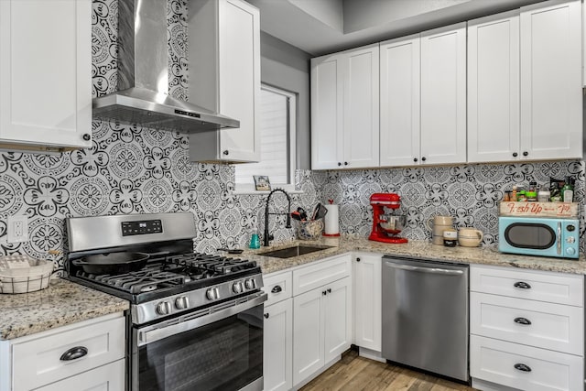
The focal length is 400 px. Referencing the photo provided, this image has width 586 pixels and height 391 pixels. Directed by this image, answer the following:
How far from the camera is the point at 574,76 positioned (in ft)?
8.22

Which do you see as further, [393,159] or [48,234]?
[393,159]

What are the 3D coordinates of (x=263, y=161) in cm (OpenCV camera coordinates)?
(-25, -29, 341)

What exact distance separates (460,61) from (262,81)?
4.89ft

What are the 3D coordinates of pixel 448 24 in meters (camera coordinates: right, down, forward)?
(1.18, -1.30, 3.04)

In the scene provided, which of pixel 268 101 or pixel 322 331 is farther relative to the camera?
pixel 268 101

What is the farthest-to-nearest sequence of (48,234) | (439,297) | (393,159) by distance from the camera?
(393,159) → (439,297) → (48,234)

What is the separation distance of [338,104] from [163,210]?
185 cm

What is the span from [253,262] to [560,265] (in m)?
1.80

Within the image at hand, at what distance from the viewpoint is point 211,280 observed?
182cm

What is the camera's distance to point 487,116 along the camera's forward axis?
111 inches

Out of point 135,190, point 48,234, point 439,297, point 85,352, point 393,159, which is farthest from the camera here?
point 393,159

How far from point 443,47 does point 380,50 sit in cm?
51

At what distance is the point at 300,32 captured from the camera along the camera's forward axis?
320cm

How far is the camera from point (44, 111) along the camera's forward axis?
1.62 metres

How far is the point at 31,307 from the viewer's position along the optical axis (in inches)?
56.2

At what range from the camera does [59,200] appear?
6.35ft

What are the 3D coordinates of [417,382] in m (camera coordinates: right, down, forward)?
(0.84, 1.26, 2.70)

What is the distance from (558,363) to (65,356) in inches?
99.4

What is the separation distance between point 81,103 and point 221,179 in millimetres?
1164

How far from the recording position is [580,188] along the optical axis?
8.88 ft

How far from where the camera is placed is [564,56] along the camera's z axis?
2.53 meters

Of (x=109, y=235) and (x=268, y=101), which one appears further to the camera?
(x=268, y=101)
